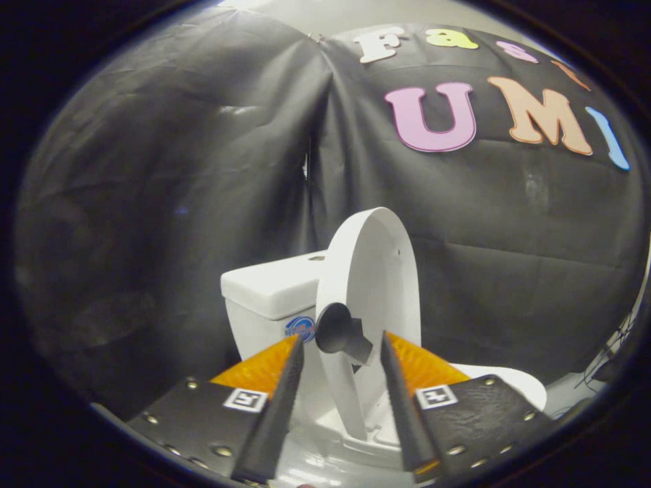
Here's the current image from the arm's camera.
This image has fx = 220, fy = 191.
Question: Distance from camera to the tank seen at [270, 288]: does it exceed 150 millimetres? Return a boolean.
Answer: True

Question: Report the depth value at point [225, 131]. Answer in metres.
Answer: 0.520

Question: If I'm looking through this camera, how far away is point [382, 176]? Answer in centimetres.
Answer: 72.3

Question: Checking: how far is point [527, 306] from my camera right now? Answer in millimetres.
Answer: 435

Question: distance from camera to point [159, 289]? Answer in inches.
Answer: 16.3

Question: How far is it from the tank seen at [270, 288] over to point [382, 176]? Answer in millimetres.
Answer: 654

